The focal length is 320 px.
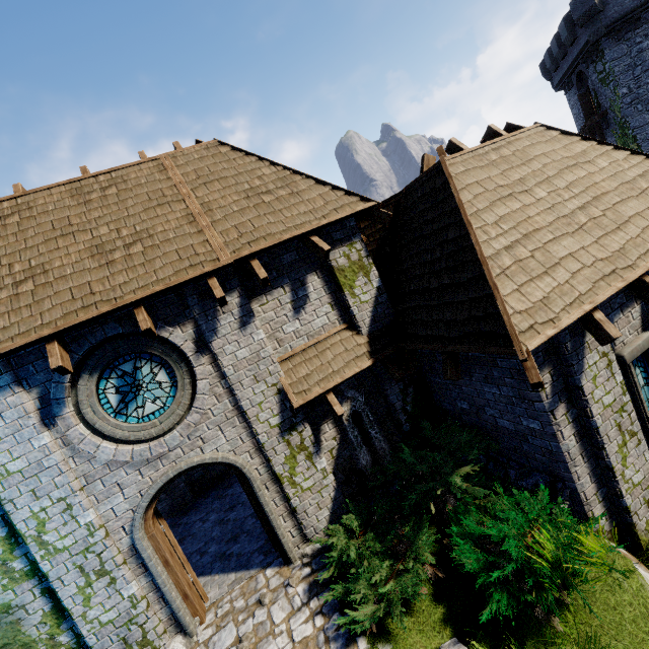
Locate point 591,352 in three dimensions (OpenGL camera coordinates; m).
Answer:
(4.22, -0.44, -5.12)

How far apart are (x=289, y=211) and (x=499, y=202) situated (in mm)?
4012

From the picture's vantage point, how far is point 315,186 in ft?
23.8

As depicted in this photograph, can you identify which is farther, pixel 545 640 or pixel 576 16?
pixel 576 16

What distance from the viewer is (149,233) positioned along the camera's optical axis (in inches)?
247

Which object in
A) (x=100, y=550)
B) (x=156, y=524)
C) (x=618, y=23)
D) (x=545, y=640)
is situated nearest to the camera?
(x=545, y=640)

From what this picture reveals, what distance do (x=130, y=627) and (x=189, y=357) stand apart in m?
4.68

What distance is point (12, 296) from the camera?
5.42m

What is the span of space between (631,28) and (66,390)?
3701 cm

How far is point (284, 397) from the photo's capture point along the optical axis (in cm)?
655

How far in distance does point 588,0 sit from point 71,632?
38.7 m

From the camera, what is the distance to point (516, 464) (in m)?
6.19

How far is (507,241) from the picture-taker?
535cm

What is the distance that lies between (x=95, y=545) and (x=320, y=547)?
4.00 metres

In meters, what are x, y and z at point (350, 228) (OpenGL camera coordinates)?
(0.57, 2.11, -7.15)

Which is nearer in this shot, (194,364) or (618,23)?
(194,364)

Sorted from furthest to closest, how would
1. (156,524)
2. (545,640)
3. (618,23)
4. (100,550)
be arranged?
(618,23) > (156,524) > (100,550) > (545,640)

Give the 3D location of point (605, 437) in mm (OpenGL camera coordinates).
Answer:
(4475, -1798, -5160)

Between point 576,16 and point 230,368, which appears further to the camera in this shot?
point 576,16

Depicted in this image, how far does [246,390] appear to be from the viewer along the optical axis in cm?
632

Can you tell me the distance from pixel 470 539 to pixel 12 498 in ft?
23.7

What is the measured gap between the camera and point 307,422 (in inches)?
272

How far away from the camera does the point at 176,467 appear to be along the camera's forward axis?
589cm
